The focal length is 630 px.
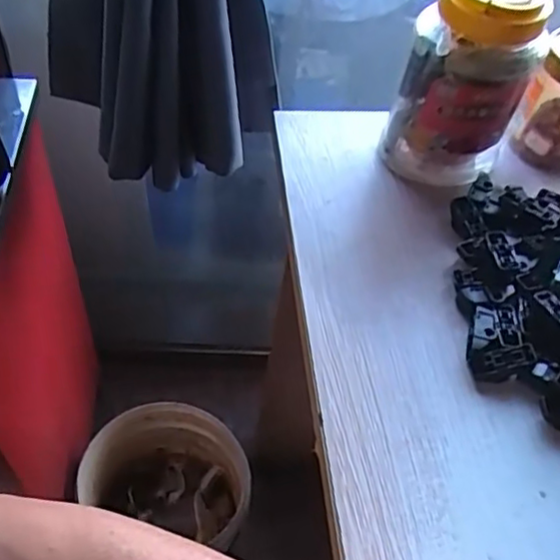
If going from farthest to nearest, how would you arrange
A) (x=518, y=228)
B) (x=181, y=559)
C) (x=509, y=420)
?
(x=518, y=228) → (x=509, y=420) → (x=181, y=559)

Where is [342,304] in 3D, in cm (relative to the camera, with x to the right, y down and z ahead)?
(5.1, 2.3, 53.3)

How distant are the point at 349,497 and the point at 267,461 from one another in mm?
756

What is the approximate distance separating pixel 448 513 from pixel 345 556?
7.8 cm

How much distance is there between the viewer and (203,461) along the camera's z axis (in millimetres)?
1148

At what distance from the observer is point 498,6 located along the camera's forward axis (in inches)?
20.61

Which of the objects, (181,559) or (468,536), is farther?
(468,536)

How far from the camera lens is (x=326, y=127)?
67.3 cm

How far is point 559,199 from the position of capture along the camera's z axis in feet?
1.982

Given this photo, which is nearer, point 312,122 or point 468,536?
point 468,536

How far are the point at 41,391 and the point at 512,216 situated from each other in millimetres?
902

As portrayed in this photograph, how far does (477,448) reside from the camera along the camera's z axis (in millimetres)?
450

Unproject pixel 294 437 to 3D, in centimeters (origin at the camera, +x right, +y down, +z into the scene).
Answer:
(2.3, 29.7, 115.0)

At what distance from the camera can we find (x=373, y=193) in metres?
0.632

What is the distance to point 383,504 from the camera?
418 mm

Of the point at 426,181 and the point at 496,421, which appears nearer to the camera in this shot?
the point at 496,421

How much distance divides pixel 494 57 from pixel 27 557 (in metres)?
0.499

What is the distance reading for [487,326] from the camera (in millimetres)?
503

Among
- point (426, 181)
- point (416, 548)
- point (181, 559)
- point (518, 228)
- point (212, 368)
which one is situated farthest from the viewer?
point (212, 368)

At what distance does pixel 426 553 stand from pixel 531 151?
1.408ft

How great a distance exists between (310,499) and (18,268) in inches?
24.55

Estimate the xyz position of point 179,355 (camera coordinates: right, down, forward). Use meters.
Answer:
(-0.216, 0.166, 1.322)

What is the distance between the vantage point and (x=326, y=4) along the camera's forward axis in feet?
3.511
